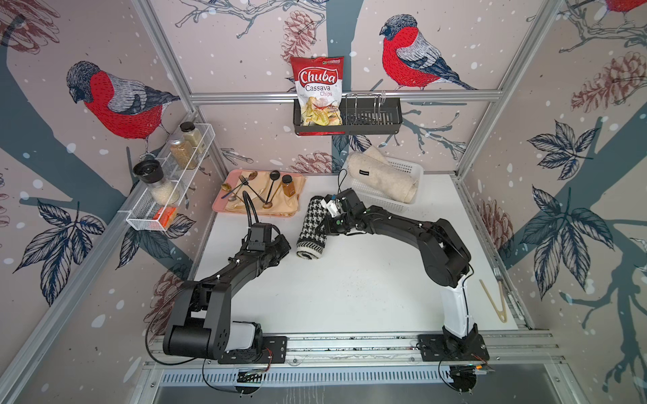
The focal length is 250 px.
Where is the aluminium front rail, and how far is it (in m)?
(338, 351), 0.758 m
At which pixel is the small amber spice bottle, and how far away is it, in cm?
(288, 190), 109.9 cm
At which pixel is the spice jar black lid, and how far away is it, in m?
(190, 134), 0.821 m
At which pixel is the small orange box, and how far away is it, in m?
(164, 215), 0.669 m
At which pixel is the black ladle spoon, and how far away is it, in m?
(275, 175), 1.216 m
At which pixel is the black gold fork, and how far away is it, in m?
(242, 179), 1.202 m
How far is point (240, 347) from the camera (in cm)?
59.0
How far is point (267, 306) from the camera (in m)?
0.820
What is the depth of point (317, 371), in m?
0.716
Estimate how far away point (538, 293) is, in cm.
81.4
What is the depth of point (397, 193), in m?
1.047
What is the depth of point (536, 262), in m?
0.824
